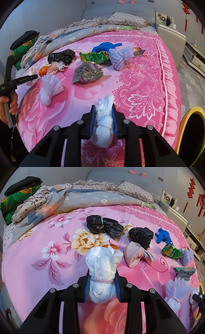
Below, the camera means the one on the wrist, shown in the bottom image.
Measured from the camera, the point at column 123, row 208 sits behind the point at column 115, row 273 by 0.353 m.
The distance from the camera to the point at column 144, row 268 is 0.173 m.
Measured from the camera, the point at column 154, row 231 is 0.305 m away.
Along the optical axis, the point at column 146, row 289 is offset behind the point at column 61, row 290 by 0.064 m.
